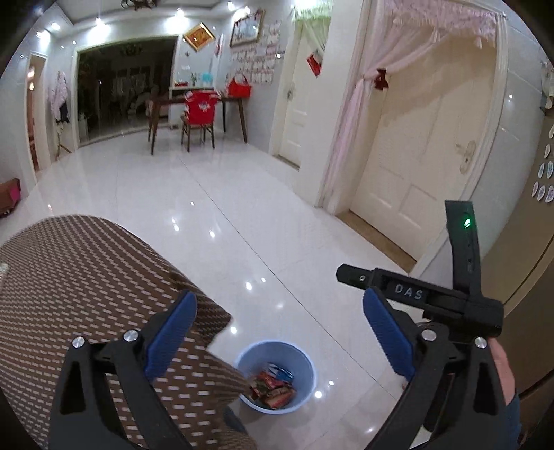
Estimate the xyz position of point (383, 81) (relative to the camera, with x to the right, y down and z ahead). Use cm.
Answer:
(69.6, -99.8, 103.1)

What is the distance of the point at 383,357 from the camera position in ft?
2.718

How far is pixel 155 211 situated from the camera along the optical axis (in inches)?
56.43

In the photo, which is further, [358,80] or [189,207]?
[189,207]

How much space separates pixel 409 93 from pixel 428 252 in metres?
1.158

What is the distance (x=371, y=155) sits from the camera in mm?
1558

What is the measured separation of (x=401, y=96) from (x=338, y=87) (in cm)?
48.8

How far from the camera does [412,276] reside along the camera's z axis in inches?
52.93

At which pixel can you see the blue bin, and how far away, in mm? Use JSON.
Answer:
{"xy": [275, 376], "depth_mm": 670}

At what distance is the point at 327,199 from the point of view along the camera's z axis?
70.33 inches

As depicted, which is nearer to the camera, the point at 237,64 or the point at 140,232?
the point at 140,232

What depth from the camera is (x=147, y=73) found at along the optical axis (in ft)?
10.056

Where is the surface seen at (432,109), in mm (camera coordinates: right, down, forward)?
(1069, -850, 1014)

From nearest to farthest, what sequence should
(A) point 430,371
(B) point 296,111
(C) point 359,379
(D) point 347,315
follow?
1. (A) point 430,371
2. (C) point 359,379
3. (D) point 347,315
4. (B) point 296,111

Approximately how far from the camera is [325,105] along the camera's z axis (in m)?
1.393

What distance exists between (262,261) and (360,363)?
0.778m

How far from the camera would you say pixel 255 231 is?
144.9 centimetres

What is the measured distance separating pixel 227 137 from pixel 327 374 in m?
3.504
